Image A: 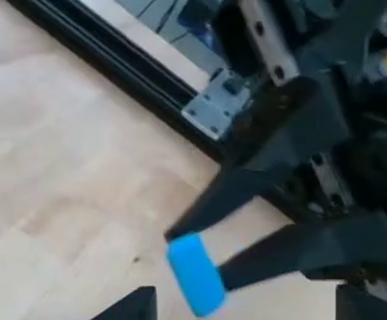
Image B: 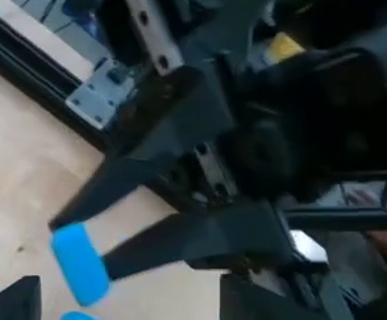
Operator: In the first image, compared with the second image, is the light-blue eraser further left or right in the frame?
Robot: Right
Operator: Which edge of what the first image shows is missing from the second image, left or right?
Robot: Left
